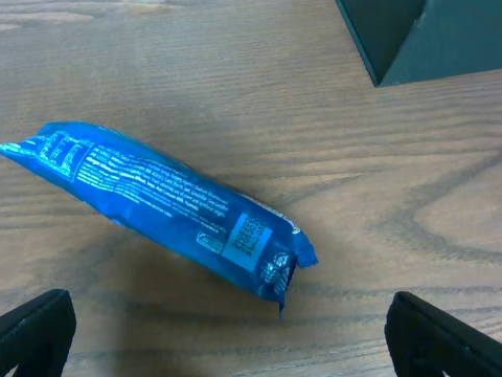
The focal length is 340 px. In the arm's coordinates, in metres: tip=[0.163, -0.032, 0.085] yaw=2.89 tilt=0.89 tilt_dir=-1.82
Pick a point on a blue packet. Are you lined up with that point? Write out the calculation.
Blue packet: pixel (144, 190)
Spot straight below the gripper: (225, 328)
Offset right in the picture: about -0.042 m
Offset up in the picture: about 0.064 m
Picture right, in the arm's axes = (cos(yaw), sin(yaw)) = (cos(2.89), sin(2.89)) = (-0.969, 0.249)
Picture up, in the arm's axes = (-sin(yaw), cos(yaw)) = (-0.249, -0.969)
Move = offset right * picture right + offset up * picture up = -0.042 * (-0.969, 0.249) + 0.064 * (-0.249, -0.969) = (0.025, -0.072) m
New position = tip + move = (0.163, -0.032) + (0.025, -0.072) = (0.188, -0.104) m
Distance to move = sqrt(0.025^2 + (-0.072)^2) = 0.076 m
Lined up (within 0.02 m)? 0.076 >= 0.02, so no
